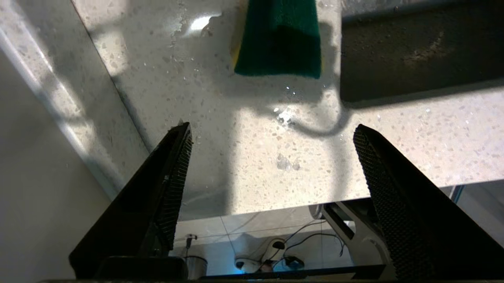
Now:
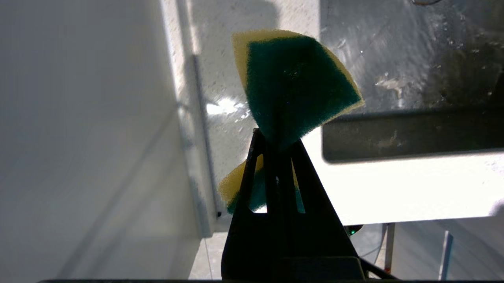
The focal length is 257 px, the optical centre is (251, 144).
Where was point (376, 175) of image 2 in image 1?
[431, 121]
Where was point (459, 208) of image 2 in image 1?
out of view
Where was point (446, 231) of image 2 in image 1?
hidden
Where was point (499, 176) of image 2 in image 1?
out of view
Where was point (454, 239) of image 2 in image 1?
hidden
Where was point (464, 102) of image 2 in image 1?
out of view
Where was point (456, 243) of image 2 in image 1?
hidden
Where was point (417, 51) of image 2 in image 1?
out of view
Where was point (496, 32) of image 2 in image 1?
out of view
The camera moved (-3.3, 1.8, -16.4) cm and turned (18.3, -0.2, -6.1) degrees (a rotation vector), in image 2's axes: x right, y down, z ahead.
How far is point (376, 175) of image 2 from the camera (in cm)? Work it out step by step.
Same point in image 1: (431, 121)
Lens distortion: small
With the camera's turn undone = (431, 121) rotated by (-18.3, 0.2, 6.1) degrees = (436, 225)
Shift in x = 436 - 376 = 60 px
Pixels from centre = 436 - 251 = 185 px
Depth = (focal length * move right - pixels from centre * move ahead) / shift = (257 * (-3.3) - 185 * (-16.4)) / 60 = (-848.1 - (-3034)) / 60 = 2185.9 / 60 = 36.4 cm
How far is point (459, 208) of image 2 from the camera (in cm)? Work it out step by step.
Same point in image 1: out of view, so can't triangulate
Estimated depth: about 37.2 cm
